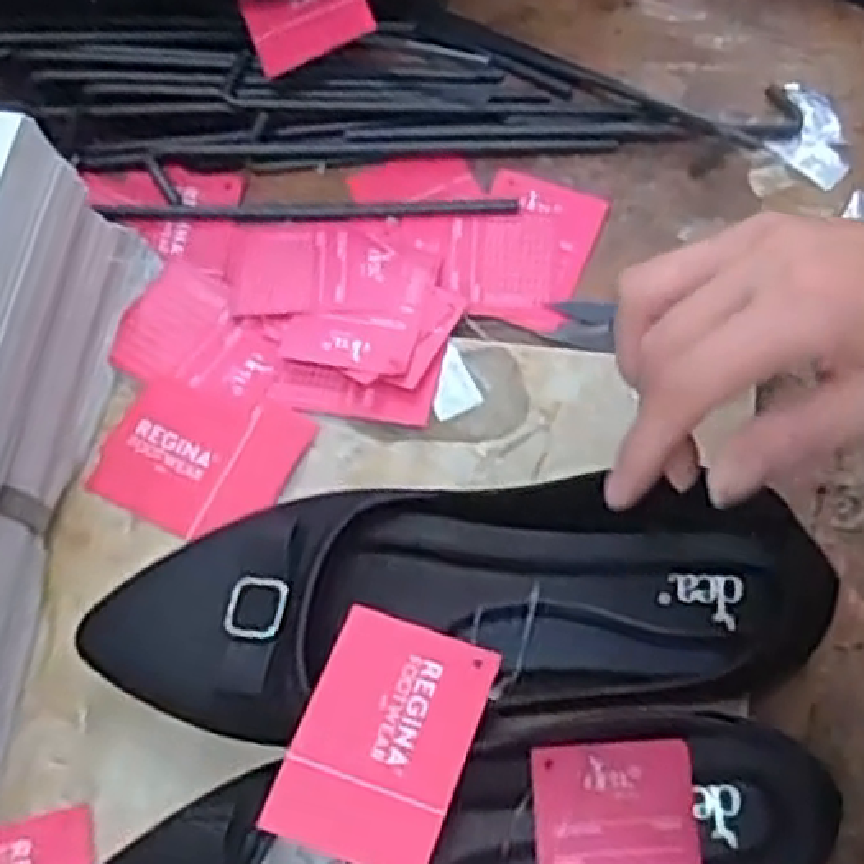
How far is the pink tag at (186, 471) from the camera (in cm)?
45.8
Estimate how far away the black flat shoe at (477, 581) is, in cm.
41.9
